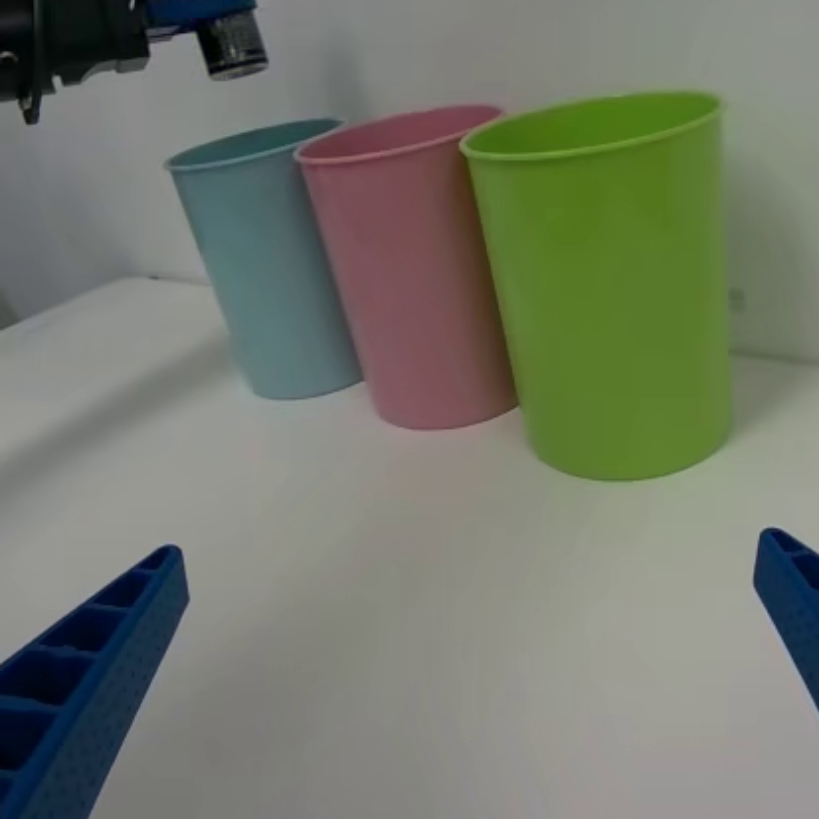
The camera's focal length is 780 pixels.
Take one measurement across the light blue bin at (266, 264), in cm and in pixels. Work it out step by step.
Real span ≈ 25.1 cm
Edges: (251, 130), (276, 398)
Apparent span = √((276 - 251)² + (398 - 130)²) = 269 px
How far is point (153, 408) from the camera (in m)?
0.74
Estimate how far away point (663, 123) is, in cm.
50.9
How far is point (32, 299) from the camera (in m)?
1.40
